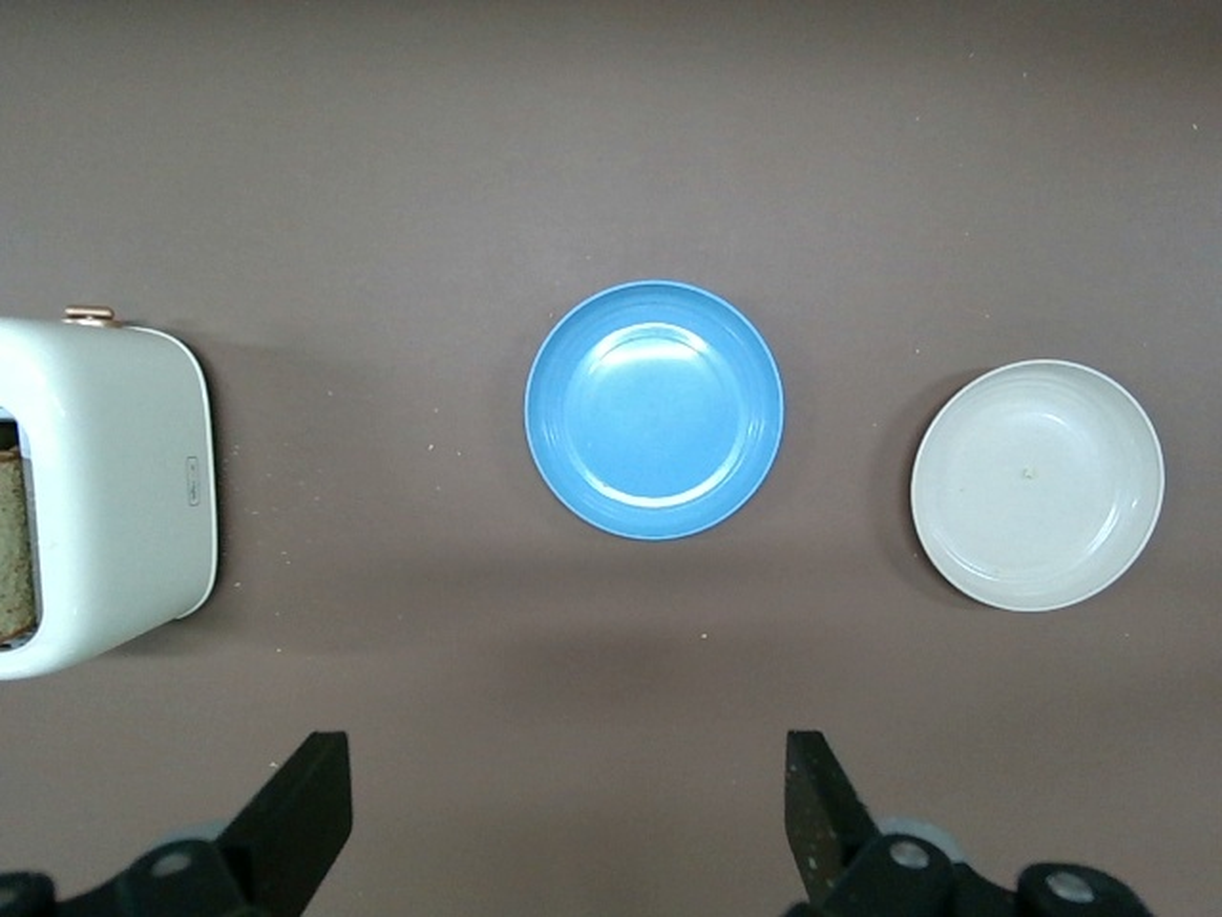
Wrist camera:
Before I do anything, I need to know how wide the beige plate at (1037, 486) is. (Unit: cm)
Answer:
19.9 cm.
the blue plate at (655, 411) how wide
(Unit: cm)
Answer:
19.9 cm.
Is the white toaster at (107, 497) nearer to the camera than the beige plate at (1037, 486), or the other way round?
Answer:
The white toaster.
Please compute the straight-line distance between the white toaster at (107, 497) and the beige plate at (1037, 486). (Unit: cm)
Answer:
67.3 cm.
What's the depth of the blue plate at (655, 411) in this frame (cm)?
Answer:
58.6 cm.
